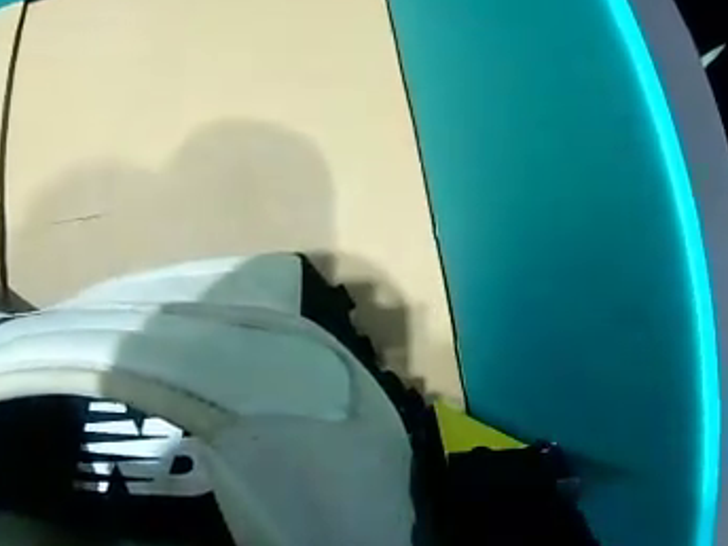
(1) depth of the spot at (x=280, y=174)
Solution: 19.3 centimetres
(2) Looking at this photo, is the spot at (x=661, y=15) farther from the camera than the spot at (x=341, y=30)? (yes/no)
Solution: yes
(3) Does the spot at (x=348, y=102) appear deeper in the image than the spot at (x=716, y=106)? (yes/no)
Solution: no
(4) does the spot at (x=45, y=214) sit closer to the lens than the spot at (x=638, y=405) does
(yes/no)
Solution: no
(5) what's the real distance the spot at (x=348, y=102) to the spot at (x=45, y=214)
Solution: 15.5 centimetres
